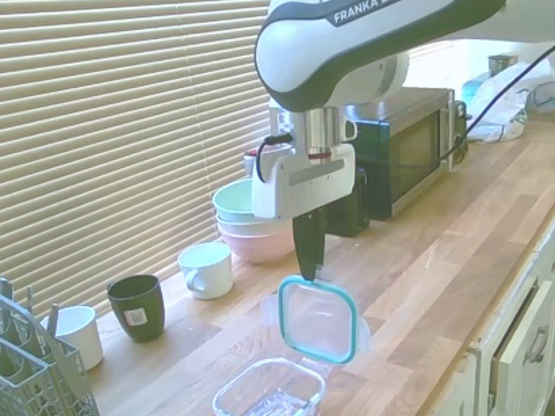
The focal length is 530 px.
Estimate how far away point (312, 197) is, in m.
0.667
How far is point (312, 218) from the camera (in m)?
0.688
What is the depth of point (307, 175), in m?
0.658
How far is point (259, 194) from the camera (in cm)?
60.5
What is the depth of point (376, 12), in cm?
44.0
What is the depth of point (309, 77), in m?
0.487
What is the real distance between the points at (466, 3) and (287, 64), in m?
0.170
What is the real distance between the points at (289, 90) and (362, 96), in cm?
9.1
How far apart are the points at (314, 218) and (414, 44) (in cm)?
30.3
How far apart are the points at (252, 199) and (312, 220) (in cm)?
10.1
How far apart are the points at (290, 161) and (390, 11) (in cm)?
22.8
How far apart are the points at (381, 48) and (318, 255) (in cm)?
32.9
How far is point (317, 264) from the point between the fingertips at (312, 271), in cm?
1.6
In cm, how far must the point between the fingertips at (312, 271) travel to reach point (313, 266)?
1.9
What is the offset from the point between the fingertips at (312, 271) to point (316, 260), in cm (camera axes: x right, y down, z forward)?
0.7, -1.5, -1.4
